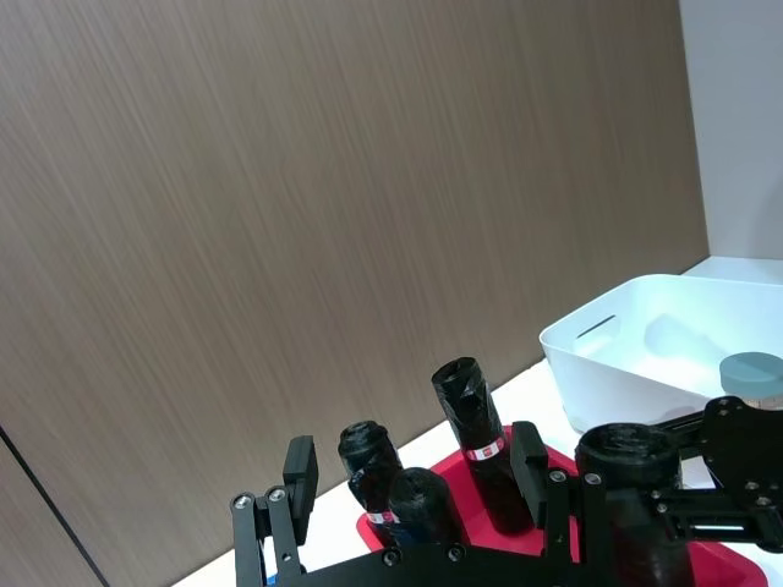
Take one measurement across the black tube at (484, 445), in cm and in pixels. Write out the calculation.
Actual size ≈ 16.2 cm
Edge pixels: (450, 362), (520, 531)
Apparent size = √((520 − 450)² + (531 − 362)²) = 183 px
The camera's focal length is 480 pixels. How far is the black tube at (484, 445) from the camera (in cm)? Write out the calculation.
Distance = focal length × actual size ÷ apparent size = 480 × 16.2 ÷ 183 = 42.5 cm
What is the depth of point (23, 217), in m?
0.419
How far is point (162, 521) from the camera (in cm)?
49.7
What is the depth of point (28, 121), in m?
0.413
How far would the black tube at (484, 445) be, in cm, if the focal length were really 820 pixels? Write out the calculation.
Distance = focal length × actual size ÷ apparent size = 820 × 16.2 ÷ 183 = 72.6 cm
